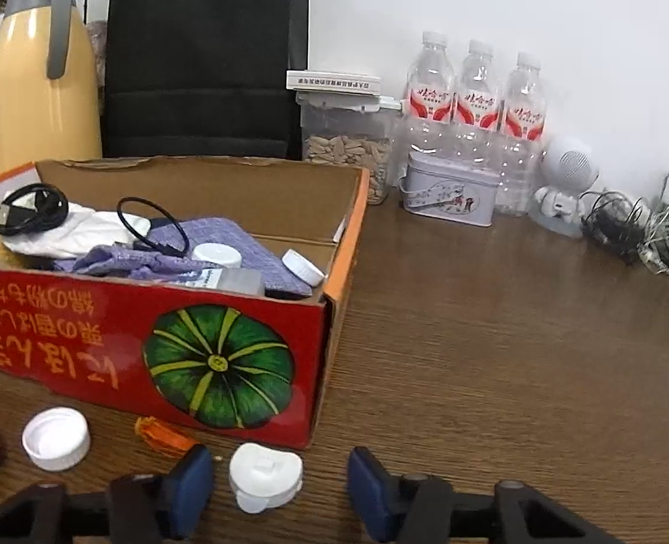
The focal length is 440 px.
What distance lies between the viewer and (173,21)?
461 mm

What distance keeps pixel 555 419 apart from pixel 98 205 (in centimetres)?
41.0

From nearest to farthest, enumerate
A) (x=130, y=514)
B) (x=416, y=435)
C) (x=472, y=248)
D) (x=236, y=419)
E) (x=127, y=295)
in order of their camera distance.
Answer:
(x=130, y=514) < (x=127, y=295) < (x=236, y=419) < (x=416, y=435) < (x=472, y=248)

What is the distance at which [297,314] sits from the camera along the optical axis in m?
0.140

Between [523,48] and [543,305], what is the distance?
40.0 centimetres

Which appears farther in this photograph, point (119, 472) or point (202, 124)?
point (202, 124)

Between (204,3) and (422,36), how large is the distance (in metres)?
0.272

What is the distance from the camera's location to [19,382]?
0.180m

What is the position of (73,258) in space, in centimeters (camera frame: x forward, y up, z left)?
(21.9, 1.3, 14.6)

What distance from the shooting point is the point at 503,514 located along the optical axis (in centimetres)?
7.1

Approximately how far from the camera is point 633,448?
18.8cm

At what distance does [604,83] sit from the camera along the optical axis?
511mm

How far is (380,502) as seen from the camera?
0.290ft

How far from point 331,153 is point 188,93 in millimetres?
193

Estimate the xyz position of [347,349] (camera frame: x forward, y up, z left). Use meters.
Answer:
(0.242, -0.043, -0.007)

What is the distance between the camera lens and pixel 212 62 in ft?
1.563

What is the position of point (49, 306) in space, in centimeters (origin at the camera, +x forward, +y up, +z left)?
(15.0, -1.0, 11.3)

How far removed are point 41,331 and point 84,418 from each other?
0.044m

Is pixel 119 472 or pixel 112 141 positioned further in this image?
pixel 112 141

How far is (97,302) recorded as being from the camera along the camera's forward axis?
146 mm

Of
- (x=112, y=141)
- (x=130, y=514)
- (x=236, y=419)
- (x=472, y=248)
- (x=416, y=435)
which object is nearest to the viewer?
(x=130, y=514)

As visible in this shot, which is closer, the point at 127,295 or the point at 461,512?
the point at 461,512

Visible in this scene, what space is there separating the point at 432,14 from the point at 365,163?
25.7cm
